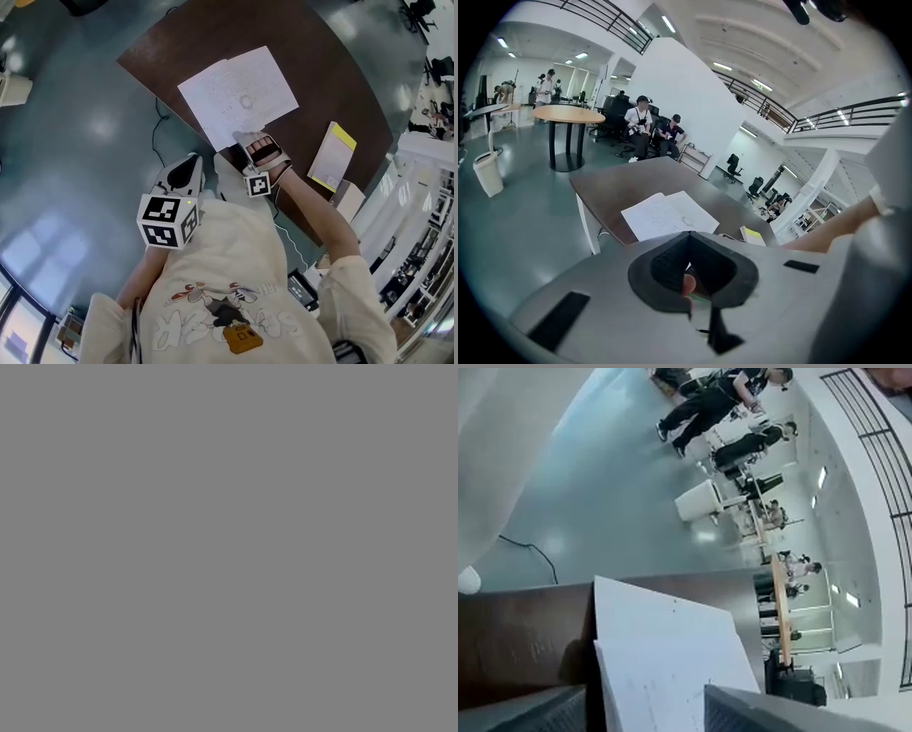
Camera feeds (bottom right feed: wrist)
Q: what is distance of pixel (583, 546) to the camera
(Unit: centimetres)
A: 104.4 centimetres
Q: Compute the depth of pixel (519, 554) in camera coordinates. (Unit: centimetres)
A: 72.1 centimetres
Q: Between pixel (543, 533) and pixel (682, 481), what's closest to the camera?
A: Pixel (543, 533)
